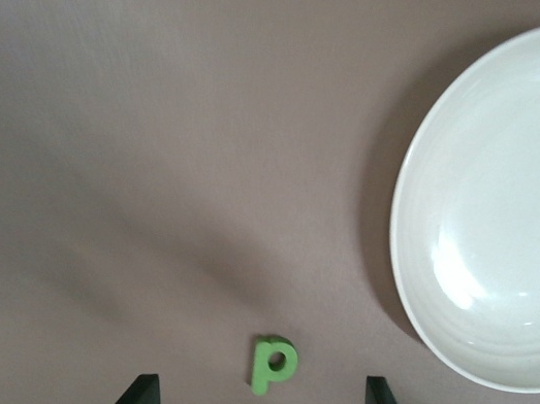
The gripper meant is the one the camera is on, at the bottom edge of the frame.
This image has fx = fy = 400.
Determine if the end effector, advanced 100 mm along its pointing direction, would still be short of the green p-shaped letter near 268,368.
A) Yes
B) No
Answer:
B
